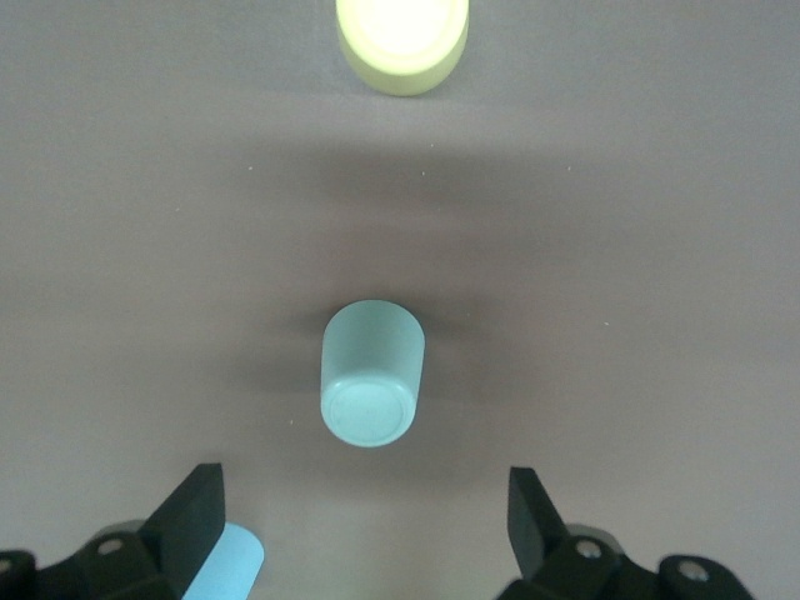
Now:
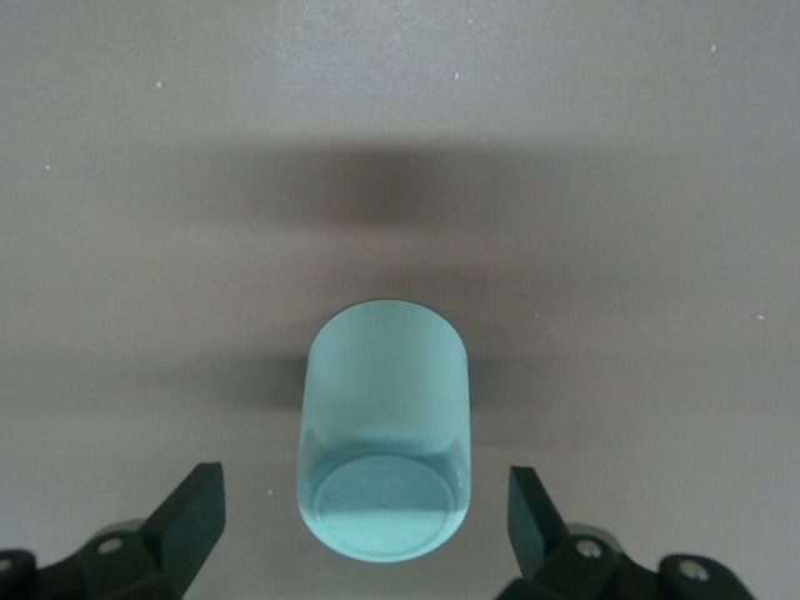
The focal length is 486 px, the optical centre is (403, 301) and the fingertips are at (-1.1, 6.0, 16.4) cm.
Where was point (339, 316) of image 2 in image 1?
[346, 308]
